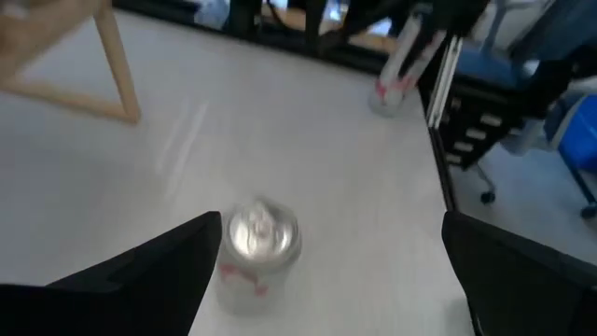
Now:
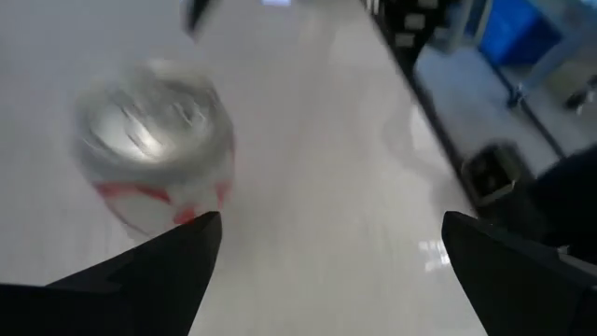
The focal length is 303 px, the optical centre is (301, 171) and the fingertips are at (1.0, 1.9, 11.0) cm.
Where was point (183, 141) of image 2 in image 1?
[270, 252]
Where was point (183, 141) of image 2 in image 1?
[270, 252]
